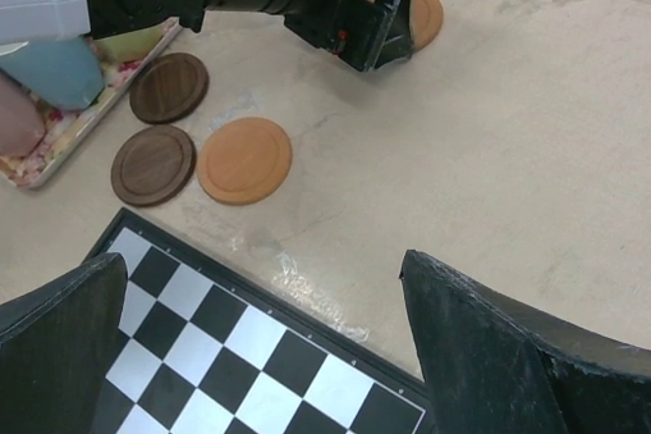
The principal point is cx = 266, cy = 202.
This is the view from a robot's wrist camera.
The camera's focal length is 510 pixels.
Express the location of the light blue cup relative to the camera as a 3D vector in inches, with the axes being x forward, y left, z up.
[19.5, 8.0, 5.1]

